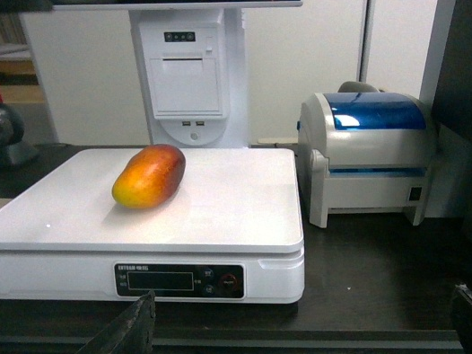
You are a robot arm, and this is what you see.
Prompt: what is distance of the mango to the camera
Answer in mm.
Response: About 396 millimeters.

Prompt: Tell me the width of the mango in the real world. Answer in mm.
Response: Something like 60 millimeters.

